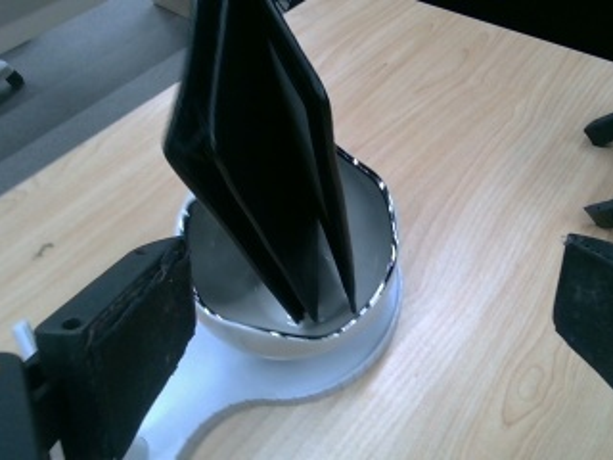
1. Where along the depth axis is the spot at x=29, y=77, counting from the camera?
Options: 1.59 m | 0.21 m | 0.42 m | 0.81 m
1.59 m
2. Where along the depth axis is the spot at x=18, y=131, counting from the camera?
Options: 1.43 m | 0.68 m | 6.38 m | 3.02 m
1.43 m
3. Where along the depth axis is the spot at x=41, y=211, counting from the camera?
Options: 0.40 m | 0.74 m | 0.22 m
0.40 m
